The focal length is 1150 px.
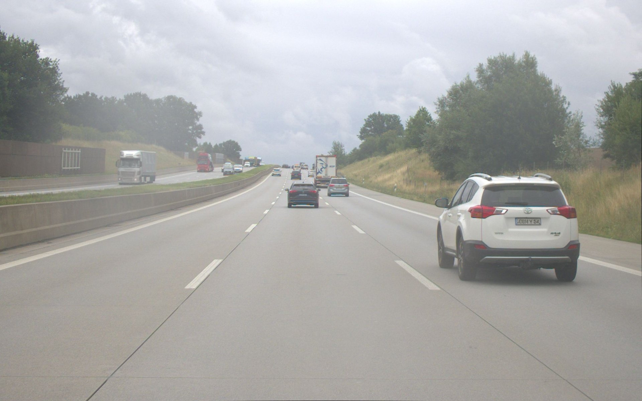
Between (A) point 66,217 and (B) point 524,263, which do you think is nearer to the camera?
(B) point 524,263

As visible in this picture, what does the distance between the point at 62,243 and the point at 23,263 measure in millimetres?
6610

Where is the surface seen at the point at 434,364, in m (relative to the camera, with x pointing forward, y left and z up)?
(9.72, -0.98, -1.41)

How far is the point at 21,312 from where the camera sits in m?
13.2

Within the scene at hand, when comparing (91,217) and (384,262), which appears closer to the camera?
(384,262)

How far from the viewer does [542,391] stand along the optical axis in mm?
8582

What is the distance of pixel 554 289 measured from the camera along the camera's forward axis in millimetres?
16928

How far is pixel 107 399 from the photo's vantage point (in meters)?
8.05

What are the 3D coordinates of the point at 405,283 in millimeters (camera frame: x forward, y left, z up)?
(17479, -1315, -1319)

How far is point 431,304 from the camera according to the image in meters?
14.5

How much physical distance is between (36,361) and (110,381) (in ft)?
4.20

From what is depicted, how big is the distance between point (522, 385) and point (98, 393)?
3.18 m

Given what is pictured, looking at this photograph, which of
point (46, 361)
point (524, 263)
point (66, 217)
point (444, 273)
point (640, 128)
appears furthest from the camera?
point (640, 128)

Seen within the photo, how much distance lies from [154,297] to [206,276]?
11.1ft

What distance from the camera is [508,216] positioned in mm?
15663

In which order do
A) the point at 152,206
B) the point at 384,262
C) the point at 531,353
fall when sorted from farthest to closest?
1. the point at 152,206
2. the point at 384,262
3. the point at 531,353

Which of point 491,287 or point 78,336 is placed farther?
point 491,287

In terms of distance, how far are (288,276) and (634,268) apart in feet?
21.9

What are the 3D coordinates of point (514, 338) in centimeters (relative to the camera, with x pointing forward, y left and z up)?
(1140, -195, -141)

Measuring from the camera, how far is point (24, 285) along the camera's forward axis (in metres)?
16.6

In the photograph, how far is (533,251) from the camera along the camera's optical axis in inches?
616

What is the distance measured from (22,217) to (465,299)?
1432cm

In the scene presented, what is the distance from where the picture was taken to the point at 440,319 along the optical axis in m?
13.0
